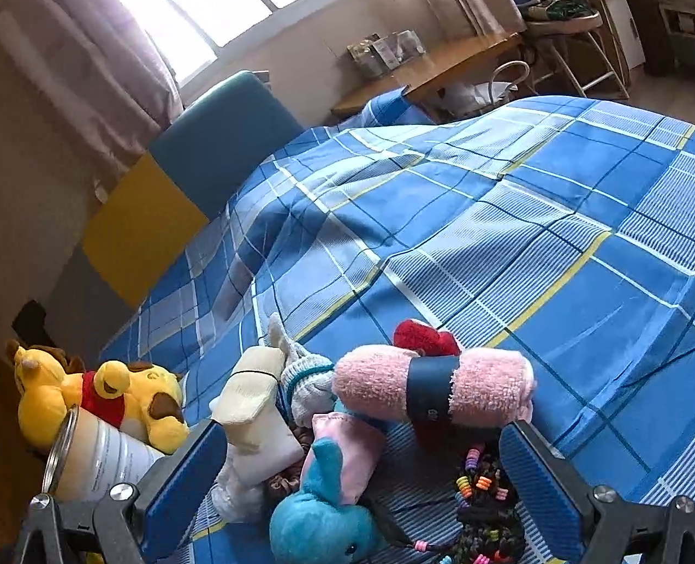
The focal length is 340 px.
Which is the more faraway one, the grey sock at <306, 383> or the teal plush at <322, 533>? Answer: the grey sock
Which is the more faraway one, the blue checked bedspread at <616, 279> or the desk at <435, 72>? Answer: the desk
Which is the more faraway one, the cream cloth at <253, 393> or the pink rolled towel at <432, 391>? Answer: the cream cloth
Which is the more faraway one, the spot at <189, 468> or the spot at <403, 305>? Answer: the spot at <403, 305>
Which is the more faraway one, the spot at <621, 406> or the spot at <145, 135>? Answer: the spot at <145, 135>
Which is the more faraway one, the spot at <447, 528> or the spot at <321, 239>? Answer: the spot at <321, 239>
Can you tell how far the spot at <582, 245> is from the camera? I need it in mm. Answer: about 226 mm
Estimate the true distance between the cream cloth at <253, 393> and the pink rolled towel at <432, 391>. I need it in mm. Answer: about 142 mm
